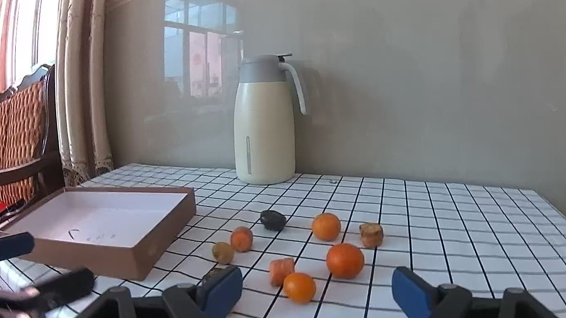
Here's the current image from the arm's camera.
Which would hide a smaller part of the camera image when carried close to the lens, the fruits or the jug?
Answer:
the fruits
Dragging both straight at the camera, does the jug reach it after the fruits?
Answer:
yes
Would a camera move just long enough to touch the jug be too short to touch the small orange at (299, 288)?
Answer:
no
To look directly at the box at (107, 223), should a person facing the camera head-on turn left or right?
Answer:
right
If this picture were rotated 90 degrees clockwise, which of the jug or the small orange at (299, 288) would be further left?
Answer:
the small orange
